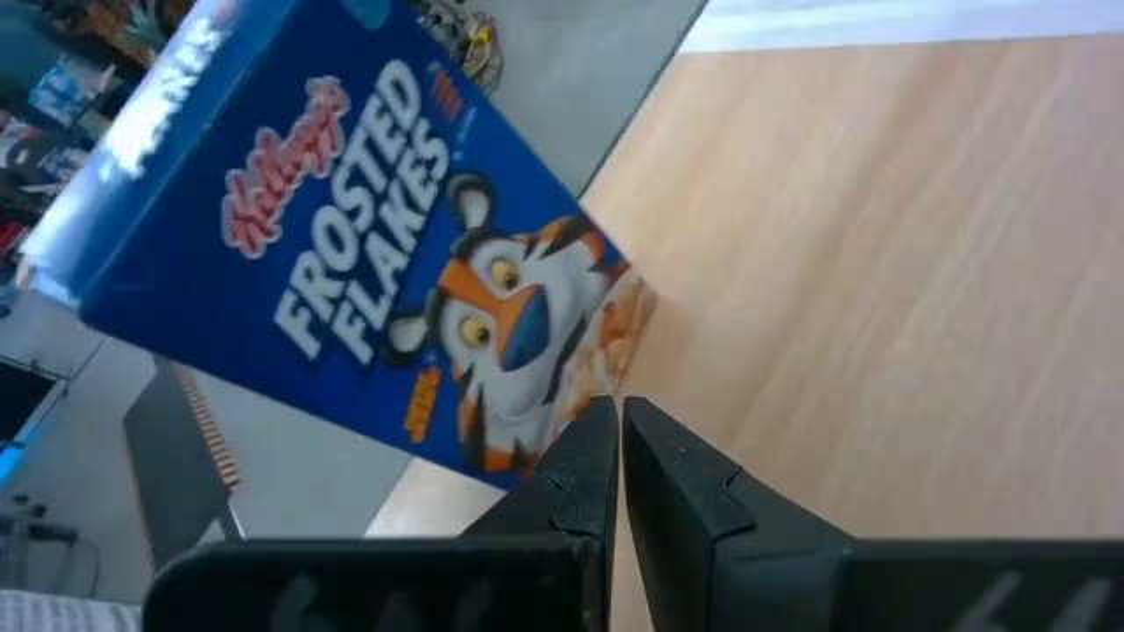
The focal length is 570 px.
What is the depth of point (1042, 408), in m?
0.110
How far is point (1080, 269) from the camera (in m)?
0.117
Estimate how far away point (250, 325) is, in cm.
9.8
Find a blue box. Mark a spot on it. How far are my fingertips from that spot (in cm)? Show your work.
Where the fingertips would meet: pixel (619, 420), depth ≈ 11.0 cm
Blue box: pixel (367, 264), depth ≈ 10.8 cm
Ahead = object depth − fingertip depth = 10.8 − 11.0 = -0.2 cm
Right of the fingertips ≈ -4.8 cm
Down from the fingertips ≈ -3.0 cm
Distance = √(ahead² + right² + down²) = √((-0.2)² + (-4.8)² + (-3.0)²) = 5.7 cm
